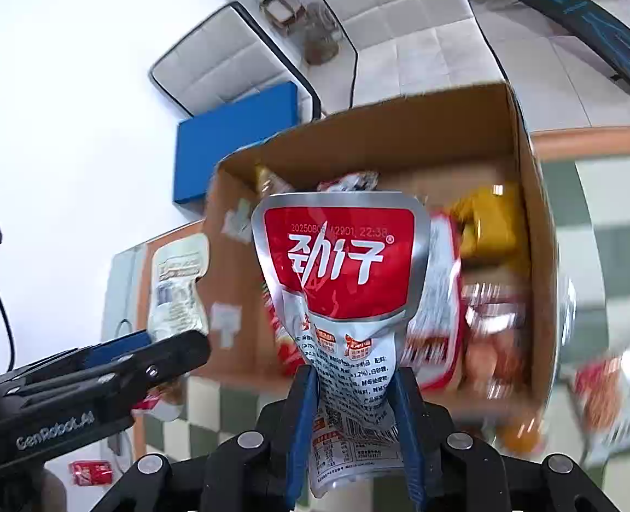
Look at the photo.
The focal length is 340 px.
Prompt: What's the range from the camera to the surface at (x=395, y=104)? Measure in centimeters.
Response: 29.4 centimeters or so.

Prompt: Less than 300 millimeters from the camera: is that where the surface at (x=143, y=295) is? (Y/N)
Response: N

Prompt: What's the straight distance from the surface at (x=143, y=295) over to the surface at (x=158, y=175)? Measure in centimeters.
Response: About 52.4 centimeters apart.

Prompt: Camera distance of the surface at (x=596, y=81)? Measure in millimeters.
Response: Maybe 933 millimeters.

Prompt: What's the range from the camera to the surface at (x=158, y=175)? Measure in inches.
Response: 41.1 inches from the camera.

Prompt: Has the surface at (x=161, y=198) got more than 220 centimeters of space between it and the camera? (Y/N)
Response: N

